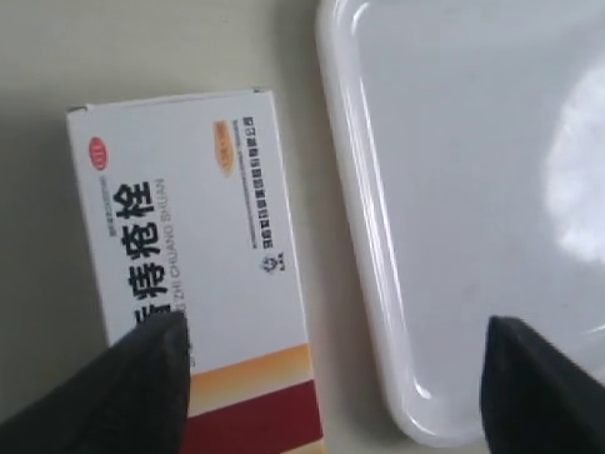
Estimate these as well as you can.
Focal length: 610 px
Q1. Estimate the distance from the camera to pixel (316, 199). No need to be exact.
A1. About 23 cm from the camera.

Q2. For this image, determine the depth of pixel (120, 190). No need to be exact.
A2. The depth is 17 cm.

Q3. how far away is pixel (39, 120) from the camera in this shot
No need to be exact.
A3. 19 cm from the camera.

Q4. Is it more than 50 cm from the camera to pixel (45, 223)? Answer yes or no.
A4. no

Q5. Are the camera and pixel (188, 268) less than 30 cm apart? Answer yes or no.
A5. yes

